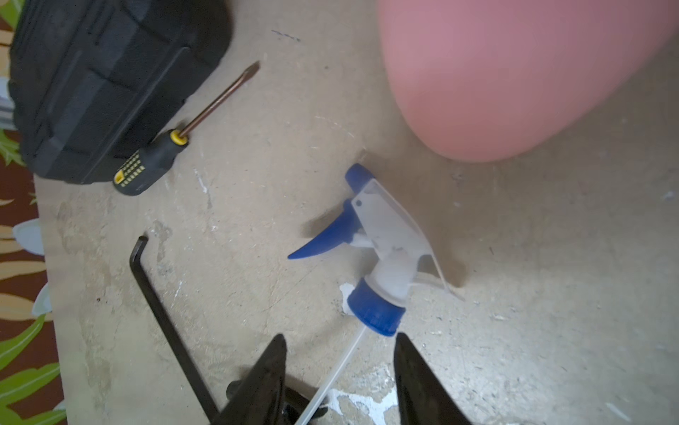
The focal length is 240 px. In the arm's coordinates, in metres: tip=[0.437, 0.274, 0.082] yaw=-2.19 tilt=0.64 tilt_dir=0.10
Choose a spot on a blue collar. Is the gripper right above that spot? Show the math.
Blue collar: at (375, 312)
Where the gripper would land: (367, 316)
Gap right in the picture: about 0.004 m
Gap up in the picture: about 0.002 m
Picture right, in the arm's axes = (cos(yaw), sin(yaw)) = (cos(-2.19), sin(-2.19)) = (-0.580, -0.814)
Picture up, in the arm's axes = (-sin(yaw), cos(yaw)) = (0.814, -0.580)
Move = gap right * picture right + gap up * picture up = 0.004 * (-0.580, -0.814) + 0.002 * (0.814, -0.580) = (-0.001, -0.004) m
Goal = tip + move = (0.437, 0.274) + (-0.001, -0.004) = (0.436, 0.270) m
Length of the move = sqrt((-0.001)^2 + (-0.004)^2) = 0.004 m
Lined up (within 0.02 m)? 0.004 < 0.02, so yes
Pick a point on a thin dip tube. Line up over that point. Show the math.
Thin dip tube: at (341, 364)
Where the gripper would land: (367, 316)
Gap right in the picture: about -0.029 m
Gap up in the picture: about -0.048 m
Picture right, in the arm's axes = (cos(yaw), sin(yaw)) = (cos(-2.19), sin(-2.19)) = (-0.580, -0.814)
Picture up, in the arm's axes = (-sin(yaw), cos(yaw)) = (0.814, -0.580)
Move = gap right * picture right + gap up * picture up = -0.029 * (-0.580, -0.814) + (-0.048) * (0.814, -0.580) = (-0.022, 0.051) m
Goal = tip + move = (0.437, 0.274) + (-0.022, 0.051) = (0.415, 0.325) m
Length of the move = sqrt((-0.022)^2 + 0.051^2) = 0.056 m
Lined up already (within 0.02 m)? 0.056 >= 0.02, so no
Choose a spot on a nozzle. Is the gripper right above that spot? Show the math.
Nozzle: at (382, 239)
Where the gripper would land: (367, 316)
Gap right in the picture: about 0.005 m
Gap up in the picture: about 0.036 m
Picture right, in the arm's axes = (cos(yaw), sin(yaw)) = (cos(-2.19), sin(-2.19)) = (-0.580, -0.814)
Picture up, in the arm's axes = (-sin(yaw), cos(yaw)) = (0.814, -0.580)
Move = gap right * picture right + gap up * picture up = 0.005 * (-0.580, -0.814) + 0.036 * (0.814, -0.580) = (0.026, -0.025) m
Goal = tip + move = (0.437, 0.274) + (0.026, -0.025) = (0.463, 0.249) m
Length of the move = sqrt(0.026^2 + (-0.025)^2) = 0.036 m
Lined up (within 0.02 m)? 0.036 >= 0.02, so no
